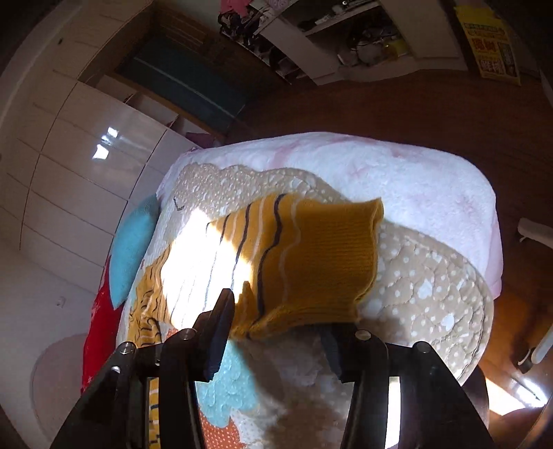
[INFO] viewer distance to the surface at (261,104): 88.5 inches
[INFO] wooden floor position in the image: (432,110)
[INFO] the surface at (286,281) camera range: 4.8 inches
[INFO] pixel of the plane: not in view
